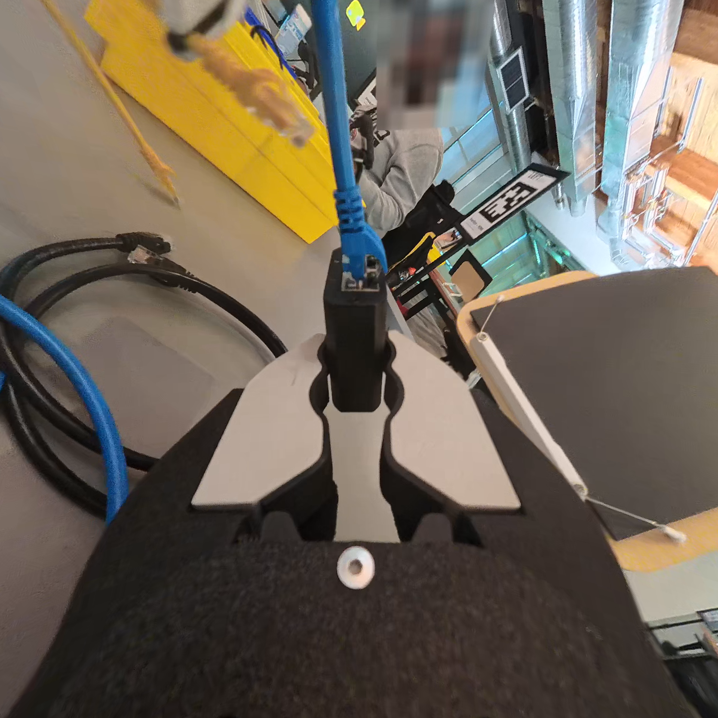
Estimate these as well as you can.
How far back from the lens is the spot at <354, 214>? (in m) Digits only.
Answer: 0.089
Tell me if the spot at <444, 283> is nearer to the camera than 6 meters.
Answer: yes
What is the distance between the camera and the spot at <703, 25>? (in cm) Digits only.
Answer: 241.5
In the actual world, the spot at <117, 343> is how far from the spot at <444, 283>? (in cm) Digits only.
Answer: 296.3
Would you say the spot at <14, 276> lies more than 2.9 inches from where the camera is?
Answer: yes
